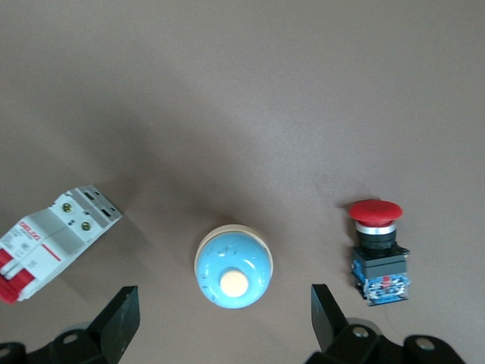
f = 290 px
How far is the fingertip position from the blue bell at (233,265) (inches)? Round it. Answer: 2
